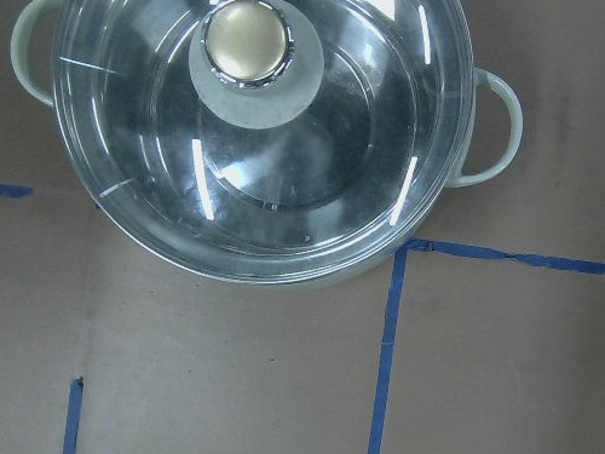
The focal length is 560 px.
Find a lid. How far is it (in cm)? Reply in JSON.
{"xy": [269, 139], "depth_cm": 41.5}
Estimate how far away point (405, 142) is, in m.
0.41
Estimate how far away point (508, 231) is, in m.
0.47
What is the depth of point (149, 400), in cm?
45.6
